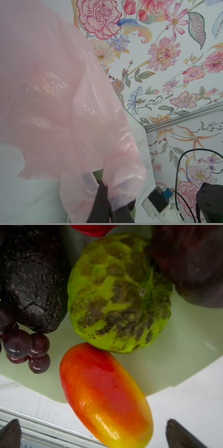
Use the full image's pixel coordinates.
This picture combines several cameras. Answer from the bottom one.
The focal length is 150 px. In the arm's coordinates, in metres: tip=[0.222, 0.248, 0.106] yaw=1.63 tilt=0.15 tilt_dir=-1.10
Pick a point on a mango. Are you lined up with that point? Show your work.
Mango: pixel (105, 398)
Going straight down, the gripper lands at: (90, 427)
Offset right in the image ≈ 0.009 m
Offset up in the image ≈ 0.021 m
Image right, in the arm's axes = (cos(yaw), sin(yaw)) = (cos(1.63), sin(1.63)) = (-0.059, 0.998)
Image up, in the arm's axes = (-sin(yaw), cos(yaw)) = (-0.998, -0.059)
Move = offset right * image right + offset up * image up = 0.009 * (-0.059, 0.998) + 0.021 * (-0.998, -0.059) = (-0.021, 0.008) m
Target = tip + move = (0.222, 0.248) + (-0.021, 0.008) = (0.201, 0.256) m
Distance to move = sqrt((-0.021)^2 + 0.008^2) = 0.022 m
Lined up (within 0.02 m)? 0.022 >= 0.02, so no
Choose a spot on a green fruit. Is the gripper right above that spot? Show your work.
Green fruit: pixel (119, 292)
Going straight down, the gripper lands at: (90, 427)
Offset right in the image ≈ 0.013 m
Offset up in the image ≈ 0.073 m
Image right, in the arm's axes = (cos(yaw), sin(yaw)) = (cos(1.63), sin(1.63)) = (-0.059, 0.998)
Image up, in the arm's axes = (-sin(yaw), cos(yaw)) = (-0.998, -0.059)
Move = offset right * image right + offset up * image up = 0.013 * (-0.059, 0.998) + 0.073 * (-0.998, -0.059) = (-0.074, 0.009) m
Target = tip + move = (0.222, 0.248) + (-0.074, 0.009) = (0.148, 0.257) m
Distance to move = sqrt((-0.074)^2 + 0.009^2) = 0.075 m
Lined up (within 0.02 m)? 0.075 >= 0.02, so no
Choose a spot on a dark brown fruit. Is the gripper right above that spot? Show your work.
Dark brown fruit: pixel (34, 281)
Going straight down, the gripper lands at: (90, 427)
Offset right in the image ≈ -0.040 m
Offset up in the image ≈ 0.075 m
Image right, in the arm's axes = (cos(yaw), sin(yaw)) = (cos(1.63), sin(1.63)) = (-0.059, 0.998)
Image up, in the arm's axes = (-sin(yaw), cos(yaw)) = (-0.998, -0.059)
Move = offset right * image right + offset up * image up = -0.040 * (-0.059, 0.998) + 0.075 * (-0.998, -0.059) = (-0.072, -0.044) m
Target = tip + move = (0.222, 0.248) + (-0.072, -0.044) = (0.150, 0.204) m
Distance to move = sqrt((-0.072)^2 + (-0.044)^2) = 0.084 m
Lined up (within 0.02 m)? 0.084 >= 0.02, so no
